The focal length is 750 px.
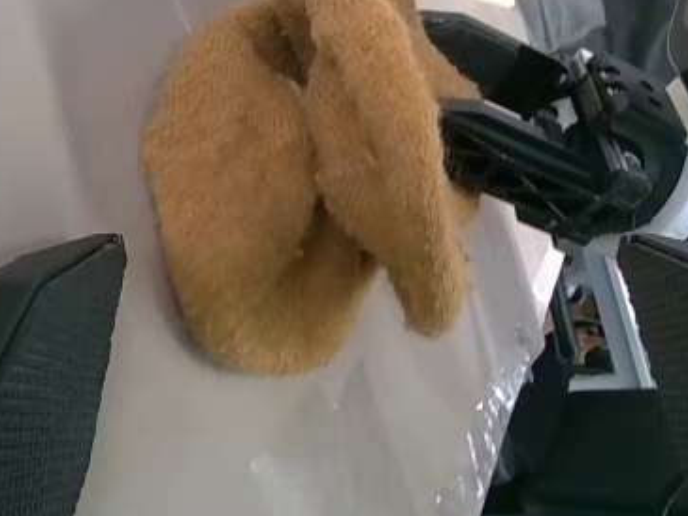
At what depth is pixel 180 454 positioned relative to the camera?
11.3 cm

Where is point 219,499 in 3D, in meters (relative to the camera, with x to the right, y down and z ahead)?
(-0.019, 0.038, 0.119)

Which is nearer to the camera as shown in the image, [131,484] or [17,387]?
[17,387]

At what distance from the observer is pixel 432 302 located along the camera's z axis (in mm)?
127

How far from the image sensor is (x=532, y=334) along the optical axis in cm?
34.3

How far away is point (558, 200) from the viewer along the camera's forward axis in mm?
242

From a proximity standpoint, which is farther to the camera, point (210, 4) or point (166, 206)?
point (210, 4)

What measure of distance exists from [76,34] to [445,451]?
14.8 cm

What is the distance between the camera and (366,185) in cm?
12.5

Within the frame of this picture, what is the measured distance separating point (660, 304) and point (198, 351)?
70 millimetres

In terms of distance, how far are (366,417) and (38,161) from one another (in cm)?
9.8

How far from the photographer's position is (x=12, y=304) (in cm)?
7.2

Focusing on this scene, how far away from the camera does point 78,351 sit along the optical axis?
83 mm

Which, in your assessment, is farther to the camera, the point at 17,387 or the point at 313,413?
the point at 313,413

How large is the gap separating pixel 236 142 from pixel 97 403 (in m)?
0.056

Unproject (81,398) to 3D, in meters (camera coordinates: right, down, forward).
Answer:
(-0.030, 0.016, 0.084)

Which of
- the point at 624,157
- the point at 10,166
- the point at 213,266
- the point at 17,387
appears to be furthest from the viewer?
the point at 624,157

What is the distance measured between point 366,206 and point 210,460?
0.159 ft

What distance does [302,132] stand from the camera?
0.137 metres

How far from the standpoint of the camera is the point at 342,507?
0.151 m

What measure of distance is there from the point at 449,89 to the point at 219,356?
0.138 meters

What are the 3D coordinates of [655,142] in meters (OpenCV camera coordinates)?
(0.099, -0.037, 0.239)

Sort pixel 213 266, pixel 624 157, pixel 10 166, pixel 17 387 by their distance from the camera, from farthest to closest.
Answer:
pixel 624 157 > pixel 213 266 > pixel 10 166 > pixel 17 387
